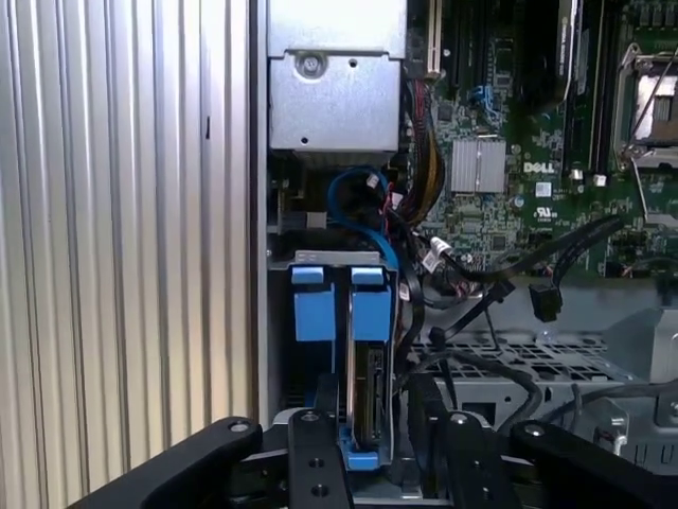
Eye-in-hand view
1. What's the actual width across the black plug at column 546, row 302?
Approximately 1.2 cm.
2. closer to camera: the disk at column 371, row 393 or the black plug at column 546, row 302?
the black plug
